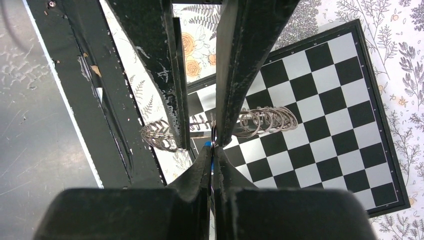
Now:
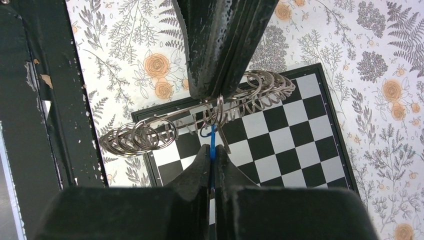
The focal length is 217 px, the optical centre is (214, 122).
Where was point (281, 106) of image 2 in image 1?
[310, 73]
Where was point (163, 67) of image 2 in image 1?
[189, 45]
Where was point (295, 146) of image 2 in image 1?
[325, 115]
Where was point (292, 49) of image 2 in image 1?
[325, 5]
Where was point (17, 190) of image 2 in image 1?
[93, 158]
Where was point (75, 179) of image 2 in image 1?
[130, 149]
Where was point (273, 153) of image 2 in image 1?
[301, 122]
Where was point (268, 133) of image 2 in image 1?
[296, 102]
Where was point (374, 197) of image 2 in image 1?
[418, 161]
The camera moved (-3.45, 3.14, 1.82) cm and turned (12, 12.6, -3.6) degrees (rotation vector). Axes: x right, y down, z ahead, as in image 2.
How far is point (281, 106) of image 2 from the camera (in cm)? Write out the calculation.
In image 1: (310, 73)
Lens distortion: small
Corrected for the turn = (310, 73) rotated by (-12, -12.6, 3.6) degrees = (257, 125)
Disparity in x = 257 - 281 = -24 px
Pixels from centre = 257 - 214 = 43 px
Depth = (focal length · move right - pixels from centre · move ahead) / disparity = (217 · (-3.45) - 43 · 1.82) / (-24) = (-748.65 - 78.26) / (-24) = -826.91 / (-24) = 34.5 cm
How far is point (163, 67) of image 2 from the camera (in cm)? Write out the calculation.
In image 1: (189, 45)
Lens distortion: small
Corrected for the turn = (189, 45) rotated by (-12, -12.6, 3.6) degrees = (145, 88)
Disparity in y = 88 - 67 = 21 px
Pixels from centre = 88 - 122 = -34 px
Depth = (focal length · move down - pixels from centre · move ahead) / disparity = (217 · 3.14 - (-34) · 1.82) / 21 = (681.38 - (-61.88)) / 21 = 743.26 / 21 = 35.4 cm
